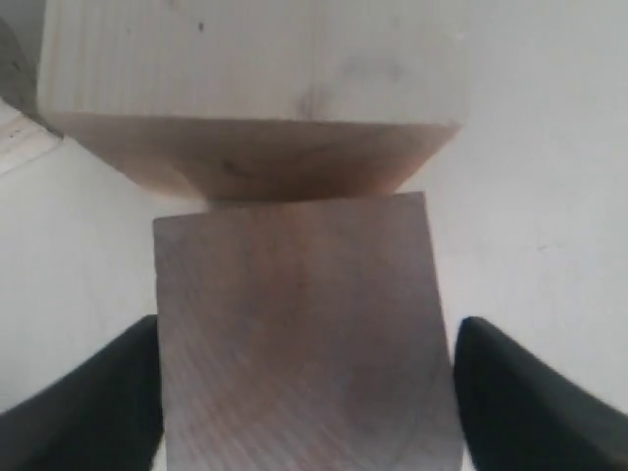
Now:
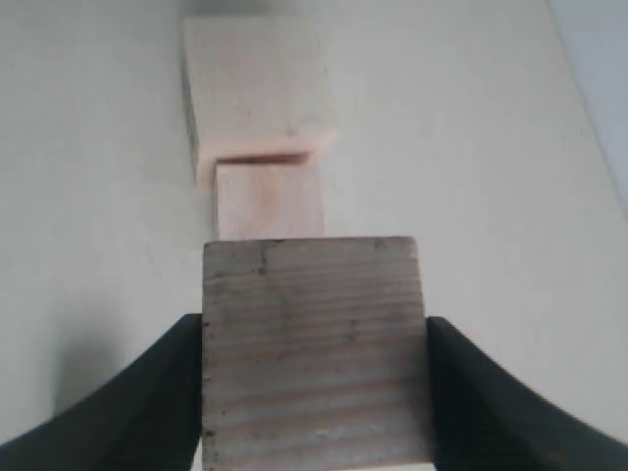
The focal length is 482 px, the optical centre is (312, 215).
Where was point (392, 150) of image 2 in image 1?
[573, 72]
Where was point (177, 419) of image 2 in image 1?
on the gripper
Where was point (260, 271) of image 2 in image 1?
moved
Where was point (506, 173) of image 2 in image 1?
out of view
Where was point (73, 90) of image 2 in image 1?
out of view
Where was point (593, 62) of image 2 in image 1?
out of view
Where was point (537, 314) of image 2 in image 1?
out of view
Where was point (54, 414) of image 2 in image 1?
out of view
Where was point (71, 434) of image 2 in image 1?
on the gripper
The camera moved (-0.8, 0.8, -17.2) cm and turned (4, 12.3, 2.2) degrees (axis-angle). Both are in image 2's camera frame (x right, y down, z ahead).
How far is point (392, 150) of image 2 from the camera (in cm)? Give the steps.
Match in image 1: (573, 72)
Lens distortion: small
Corrected for the turn = (573, 72) rotated by (-4, -12.3, -2.2) degrees = (444, 111)
Disparity in x = 444 - 392 = 52 px
Pixels from centre = 444 - 312 = 132 px
Depth = (focal length * move right - pixels from centre * move ahead) / disparity = (482 * (-0.8) - 132 * (-17.2)) / 52 = (-385.6 - (-2270.4)) / 52 = 1884.8 / 52 = 36.2 cm
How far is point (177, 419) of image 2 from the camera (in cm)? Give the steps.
Match in image 1: it moves with the camera, so can't triangulate
Depth: about 9.4 cm
